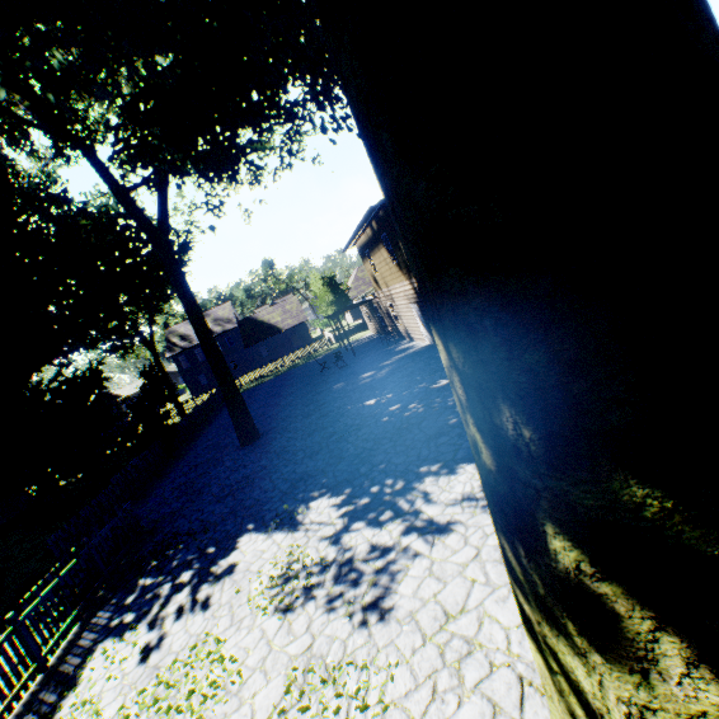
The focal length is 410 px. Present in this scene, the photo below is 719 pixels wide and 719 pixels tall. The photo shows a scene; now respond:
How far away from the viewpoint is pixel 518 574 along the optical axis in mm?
2594

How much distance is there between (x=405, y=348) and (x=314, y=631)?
58.8 feet

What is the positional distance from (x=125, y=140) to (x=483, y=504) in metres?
11.0

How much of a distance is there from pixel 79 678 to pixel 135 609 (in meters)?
1.44

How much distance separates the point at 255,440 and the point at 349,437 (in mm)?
6448

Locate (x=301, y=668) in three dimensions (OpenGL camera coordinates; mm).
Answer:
(-708, -3812, -5156)

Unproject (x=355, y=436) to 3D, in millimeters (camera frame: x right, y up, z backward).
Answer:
(-122, -2327, -12481)

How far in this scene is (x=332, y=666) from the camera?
5.00m

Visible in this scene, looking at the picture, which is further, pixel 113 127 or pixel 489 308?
pixel 113 127

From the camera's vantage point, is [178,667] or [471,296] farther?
[178,667]

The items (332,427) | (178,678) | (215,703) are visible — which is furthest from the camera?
(332,427)

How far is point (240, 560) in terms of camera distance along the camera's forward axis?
8347mm

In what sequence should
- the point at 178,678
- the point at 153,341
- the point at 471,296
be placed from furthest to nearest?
the point at 153,341, the point at 178,678, the point at 471,296

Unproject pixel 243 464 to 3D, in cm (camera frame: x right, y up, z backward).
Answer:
(-421, -379, -1491)

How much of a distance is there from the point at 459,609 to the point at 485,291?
15.2ft

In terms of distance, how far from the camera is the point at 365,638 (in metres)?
5.17

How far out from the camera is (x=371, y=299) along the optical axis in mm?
28042

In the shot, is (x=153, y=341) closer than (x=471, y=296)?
No

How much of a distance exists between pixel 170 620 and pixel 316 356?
32.6 m

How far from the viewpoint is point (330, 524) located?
8158 mm

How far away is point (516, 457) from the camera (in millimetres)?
2105

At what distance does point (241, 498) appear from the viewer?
11.7 metres

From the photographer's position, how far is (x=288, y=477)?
38.2ft
